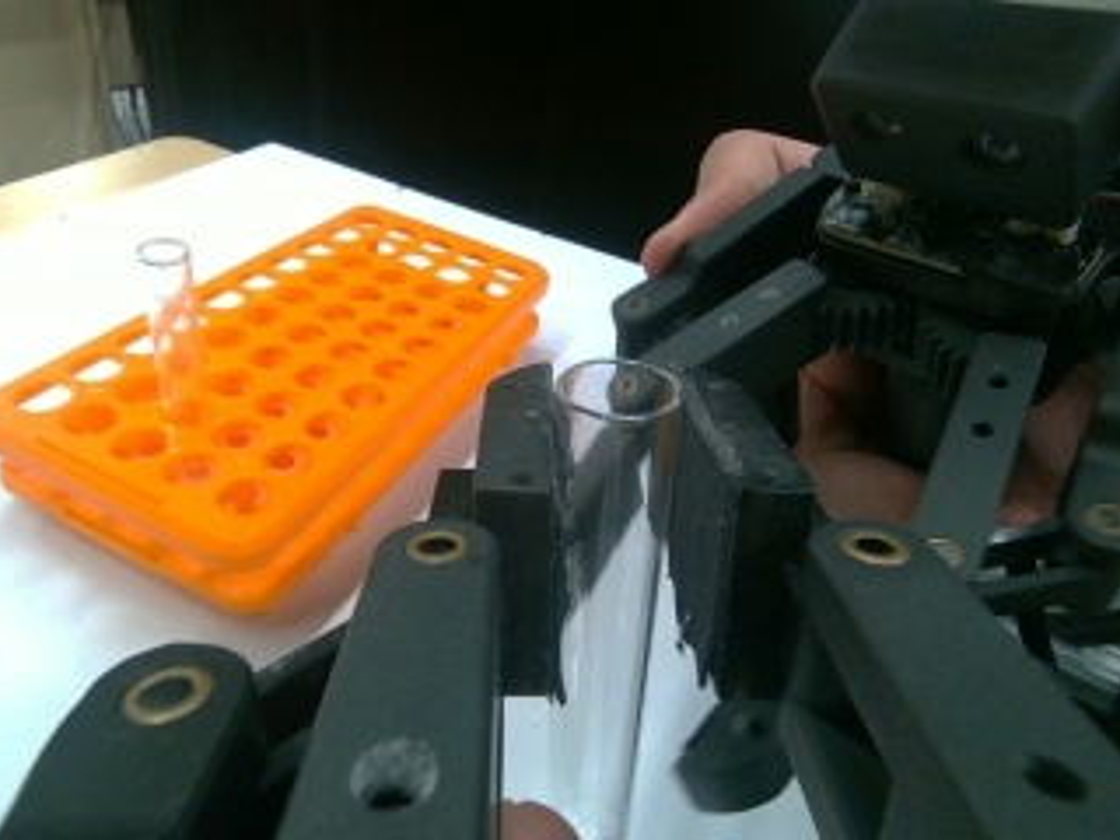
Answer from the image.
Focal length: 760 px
Give the true size of the orange rack at pixel (369, 323) along its longest axis. I need it in m. Number only.
0.232
Estimate depth: the test tube at pixel (173, 313). I need it in m. Number only.
0.237
Kindly provide the distance between the test tube at pixel (173, 313) and the orange rack at pixel (369, 323). I need it in m. Number only.
0.108
